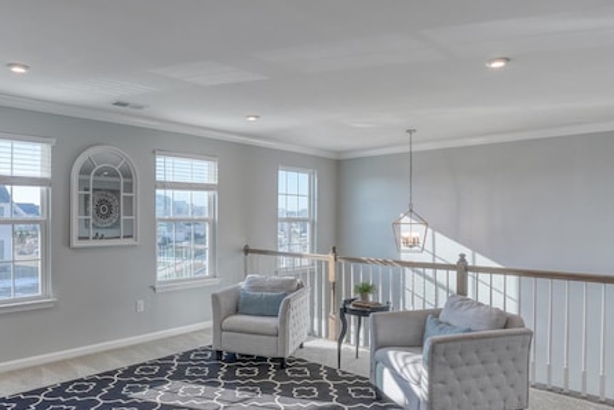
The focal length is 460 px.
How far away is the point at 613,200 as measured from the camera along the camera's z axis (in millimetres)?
5582

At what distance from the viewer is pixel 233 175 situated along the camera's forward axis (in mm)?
6187

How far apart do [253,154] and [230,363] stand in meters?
3.09

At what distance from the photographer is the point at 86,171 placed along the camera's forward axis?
459 centimetres

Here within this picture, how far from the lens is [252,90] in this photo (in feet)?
13.1

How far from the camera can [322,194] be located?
7742 millimetres

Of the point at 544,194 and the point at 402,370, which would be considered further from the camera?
the point at 544,194

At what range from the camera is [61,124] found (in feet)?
14.5

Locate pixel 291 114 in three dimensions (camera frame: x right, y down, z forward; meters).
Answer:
(-0.18, -0.96, 4.97)

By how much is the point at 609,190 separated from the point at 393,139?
2.57 m

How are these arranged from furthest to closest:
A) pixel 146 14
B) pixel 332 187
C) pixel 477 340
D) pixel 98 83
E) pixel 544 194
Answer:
pixel 332 187 → pixel 544 194 → pixel 98 83 → pixel 477 340 → pixel 146 14

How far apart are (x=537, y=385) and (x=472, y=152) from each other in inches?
132

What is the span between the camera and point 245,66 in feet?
11.1

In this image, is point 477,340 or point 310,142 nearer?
point 477,340

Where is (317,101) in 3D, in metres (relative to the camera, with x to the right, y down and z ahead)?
(0.08, -0.97, 4.40)

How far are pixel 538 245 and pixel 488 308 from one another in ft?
10.4

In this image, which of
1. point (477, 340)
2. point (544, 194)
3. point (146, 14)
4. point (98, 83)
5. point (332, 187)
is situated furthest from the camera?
point (332, 187)

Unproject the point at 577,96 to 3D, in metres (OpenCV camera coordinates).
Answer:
(2.39, -0.96, 4.42)

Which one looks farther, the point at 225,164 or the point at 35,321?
the point at 225,164

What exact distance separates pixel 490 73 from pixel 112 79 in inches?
115

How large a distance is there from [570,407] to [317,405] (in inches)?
75.5

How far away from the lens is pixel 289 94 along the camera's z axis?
4134 millimetres

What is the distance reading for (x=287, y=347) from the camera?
4.27 meters
